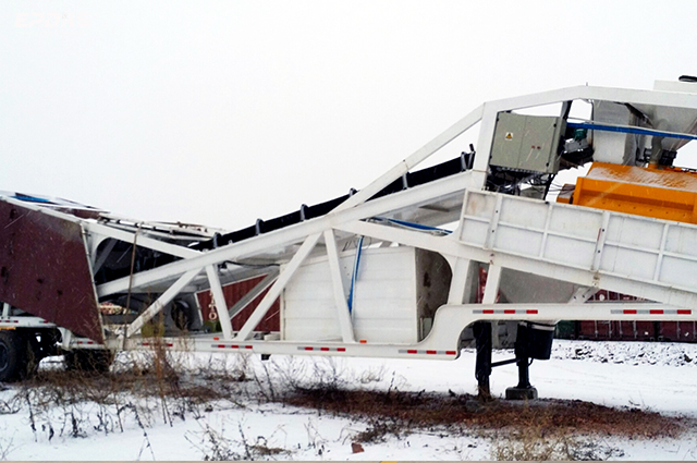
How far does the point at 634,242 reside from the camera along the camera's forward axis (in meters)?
6.88

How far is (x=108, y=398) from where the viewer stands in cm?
881

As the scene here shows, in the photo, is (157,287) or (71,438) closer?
(71,438)

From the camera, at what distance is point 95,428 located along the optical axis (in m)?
7.15

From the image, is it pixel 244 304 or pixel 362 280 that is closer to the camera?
pixel 362 280

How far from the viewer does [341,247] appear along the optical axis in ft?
30.2

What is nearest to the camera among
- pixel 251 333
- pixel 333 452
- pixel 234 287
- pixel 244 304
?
pixel 333 452

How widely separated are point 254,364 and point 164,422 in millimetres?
6559

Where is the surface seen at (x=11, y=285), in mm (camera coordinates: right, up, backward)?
(-5002, -808, -10781)

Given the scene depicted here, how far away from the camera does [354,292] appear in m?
8.61

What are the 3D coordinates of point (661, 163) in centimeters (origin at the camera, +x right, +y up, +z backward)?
(342, 74, -793)

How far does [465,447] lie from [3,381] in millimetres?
7737

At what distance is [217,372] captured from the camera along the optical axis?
1135 cm

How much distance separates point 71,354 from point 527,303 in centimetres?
716

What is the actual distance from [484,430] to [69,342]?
6.37 m

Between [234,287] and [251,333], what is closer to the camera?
[251,333]

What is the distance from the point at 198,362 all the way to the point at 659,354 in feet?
35.2

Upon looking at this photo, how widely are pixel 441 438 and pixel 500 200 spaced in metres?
2.46

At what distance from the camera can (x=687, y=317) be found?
675 centimetres

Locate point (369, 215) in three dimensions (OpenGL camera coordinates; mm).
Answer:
(246, 189, -8414)

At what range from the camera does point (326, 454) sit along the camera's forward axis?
6.18 metres

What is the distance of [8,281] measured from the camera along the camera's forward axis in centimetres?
1081

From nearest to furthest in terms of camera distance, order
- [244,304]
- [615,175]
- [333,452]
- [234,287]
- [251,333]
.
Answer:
[333,452], [615,175], [251,333], [244,304], [234,287]
